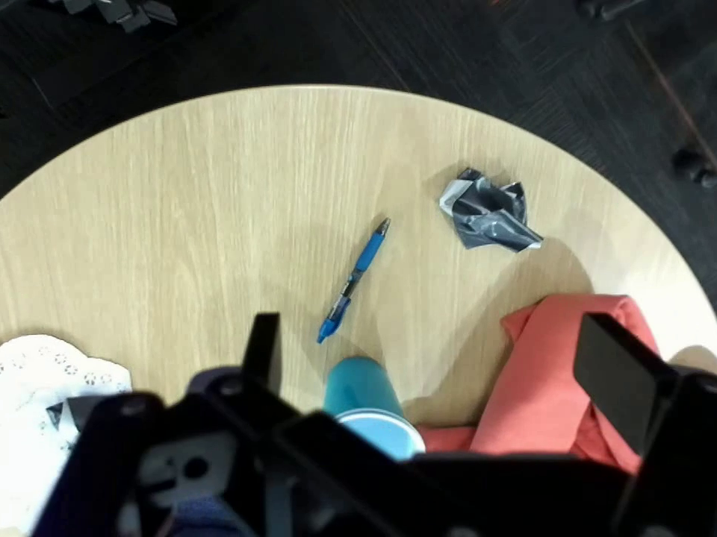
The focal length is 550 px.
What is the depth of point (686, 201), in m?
1.41
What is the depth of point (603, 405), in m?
0.14
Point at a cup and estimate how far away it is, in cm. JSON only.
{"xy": [358, 388], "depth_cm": 46.6}
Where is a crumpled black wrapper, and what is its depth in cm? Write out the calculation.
Pixel: (489, 213)
Opposite edges: (469, 168), (501, 246)
Apparent size = √((501 − 469)² + (246 − 168)²) = 84 px
True size ≈ 7.5 cm
Distance = focal length × true size / apparent size = 550 × 7.5 / 84 = 49.1 cm
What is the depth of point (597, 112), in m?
1.31
